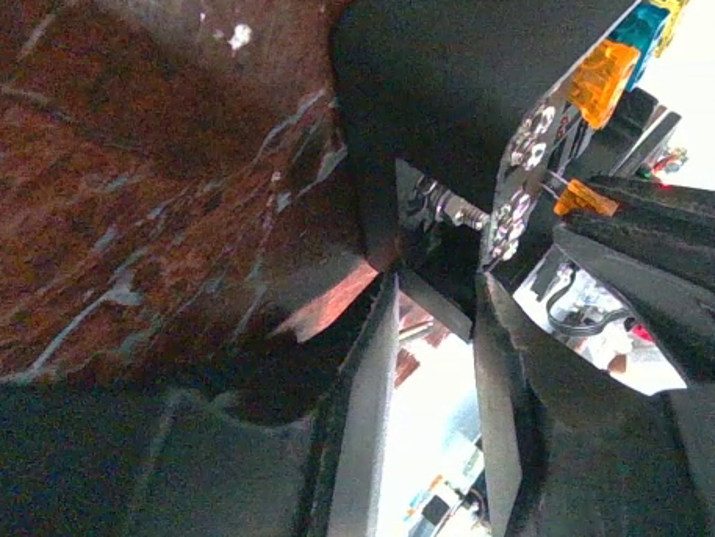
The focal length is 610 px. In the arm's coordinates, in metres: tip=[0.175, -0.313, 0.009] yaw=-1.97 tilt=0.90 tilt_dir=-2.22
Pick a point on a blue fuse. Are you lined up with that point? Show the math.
Blue fuse: pixel (642, 28)
Going straight down, the gripper lands at: (411, 277)
Error right in the image ≈ 0.044 m
Error up in the image ≈ 0.061 m
Image right, in the arm's axes = (cos(yaw), sin(yaw)) = (cos(-1.97), sin(-1.97)) = (-0.389, -0.921)
Image up, in the arm's axes = (-sin(yaw), cos(yaw)) = (0.921, -0.389)
Move = error right * image right + error up * image up = 0.044 * (-0.389, -0.921) + 0.061 * (0.921, -0.389) = (0.039, -0.064) m
New position = tip + move = (0.175, -0.313) + (0.039, -0.064) = (0.214, -0.377) m
Distance to move = sqrt(0.039^2 + (-0.064)^2) = 0.075 m
Lined up (within 0.02 m)? 0.075 >= 0.02, so no
